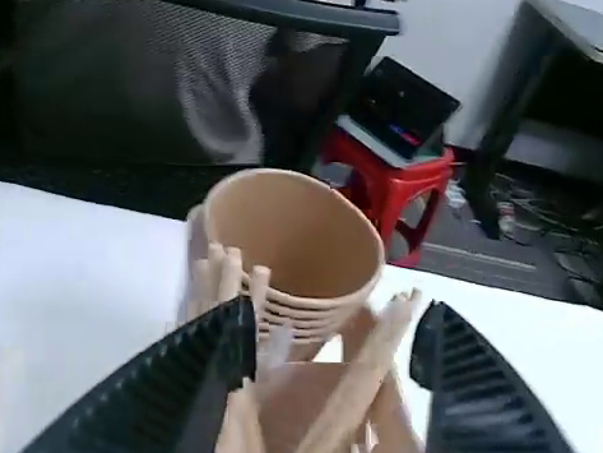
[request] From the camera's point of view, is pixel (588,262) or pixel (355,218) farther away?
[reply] Pixel (588,262).
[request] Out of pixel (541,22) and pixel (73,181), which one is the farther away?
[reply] Pixel (541,22).
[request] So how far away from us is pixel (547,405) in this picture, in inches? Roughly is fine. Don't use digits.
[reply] Eighteen inches.
